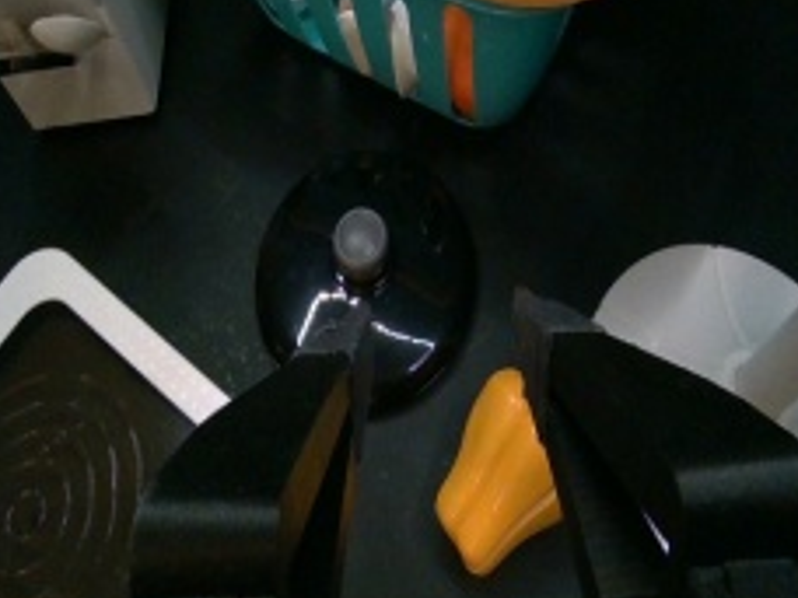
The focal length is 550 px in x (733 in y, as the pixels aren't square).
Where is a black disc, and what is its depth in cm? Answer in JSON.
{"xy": [379, 229], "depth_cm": 27.1}
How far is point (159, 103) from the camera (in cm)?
35.2
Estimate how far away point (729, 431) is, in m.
0.08
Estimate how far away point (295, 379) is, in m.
0.10
